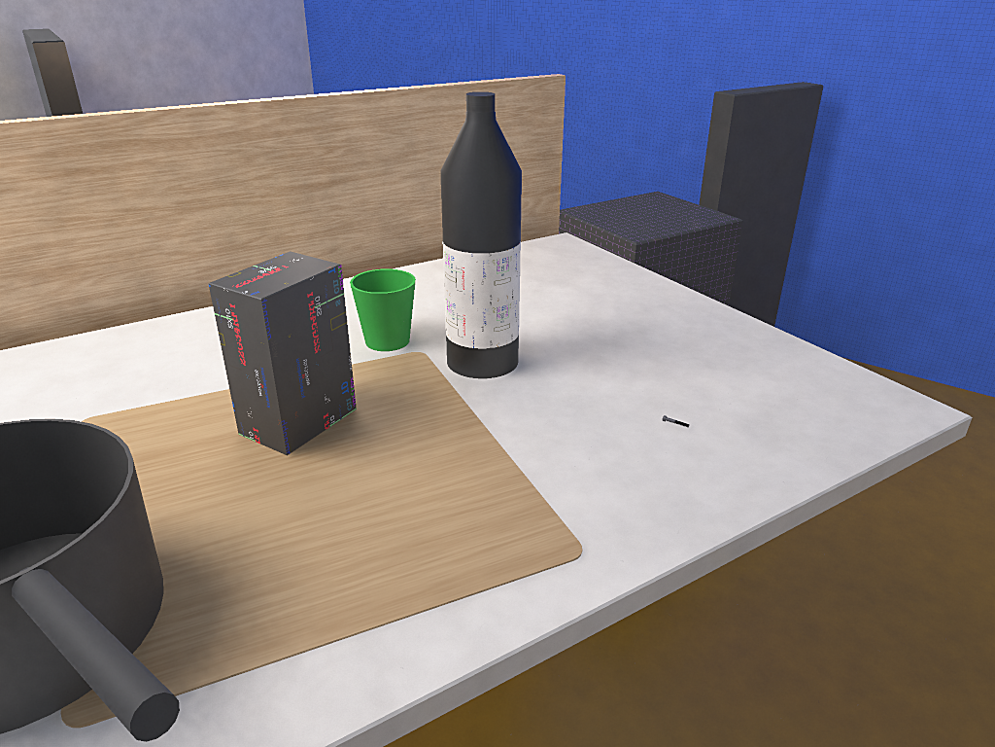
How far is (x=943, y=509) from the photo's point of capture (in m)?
2.05

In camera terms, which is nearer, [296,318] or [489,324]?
[296,318]

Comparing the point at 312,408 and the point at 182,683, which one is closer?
the point at 182,683

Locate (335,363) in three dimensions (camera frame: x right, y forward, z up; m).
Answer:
(-0.166, 0.758, 0.010)

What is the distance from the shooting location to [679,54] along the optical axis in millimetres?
2746

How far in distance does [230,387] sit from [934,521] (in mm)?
1959

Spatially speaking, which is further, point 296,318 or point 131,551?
point 296,318

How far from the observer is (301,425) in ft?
2.42

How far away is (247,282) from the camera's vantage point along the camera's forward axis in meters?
0.68

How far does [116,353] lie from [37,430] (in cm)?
37.4

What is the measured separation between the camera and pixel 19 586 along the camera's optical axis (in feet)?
1.39

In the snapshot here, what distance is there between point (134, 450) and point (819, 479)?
67.1cm

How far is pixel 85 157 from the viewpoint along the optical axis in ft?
3.05

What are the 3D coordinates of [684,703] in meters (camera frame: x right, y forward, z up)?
(0.381, 1.508, -0.672)

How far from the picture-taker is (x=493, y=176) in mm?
763

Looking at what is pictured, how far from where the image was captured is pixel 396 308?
2.959ft

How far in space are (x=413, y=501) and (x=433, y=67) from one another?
3148mm

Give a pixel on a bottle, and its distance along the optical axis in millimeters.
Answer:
[481,245], 794 millimeters
